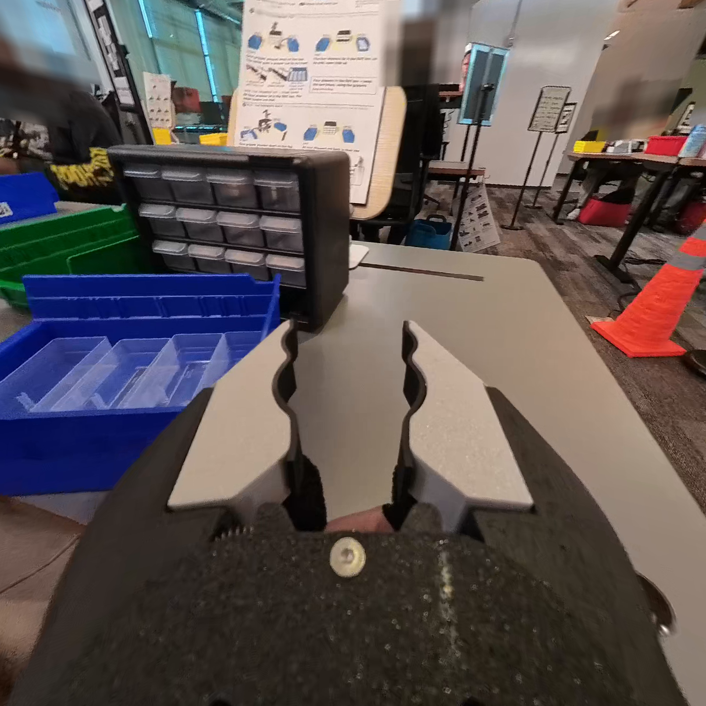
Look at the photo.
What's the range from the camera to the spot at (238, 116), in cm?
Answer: 57.8 centimetres
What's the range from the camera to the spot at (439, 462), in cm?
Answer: 6.9 centimetres
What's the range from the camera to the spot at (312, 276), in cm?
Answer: 38.0 centimetres
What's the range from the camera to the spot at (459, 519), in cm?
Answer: 6.4 centimetres
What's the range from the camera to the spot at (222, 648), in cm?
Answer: 4.0 centimetres
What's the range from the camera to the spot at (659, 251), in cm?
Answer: 284.1 centimetres
